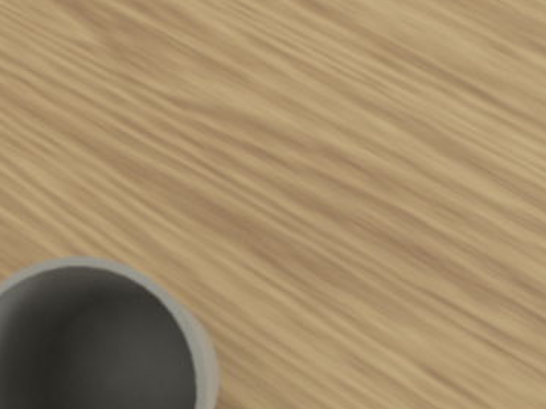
What's the spatial distance between the mug at (x=76, y=402) and point (x=314, y=34)?
8.2 inches.

Camera distance of the mug at (x=76, y=402)?
11.2 inches.

Pick the farther one: point (x=29, y=326) or point (x=314, y=34).
Point (x=314, y=34).

camera to point (x=505, y=134) distance pls
12.8 inches.

Measure point (x=377, y=383) to point (x=465, y=43), straight line.
6.6 inches.

what is distance of point (x=296, y=277) to the camera
12.0 inches.

Roughly how far is point (x=505, y=134) from point (x=296, y=277) in the actual scene?
4.7 inches.

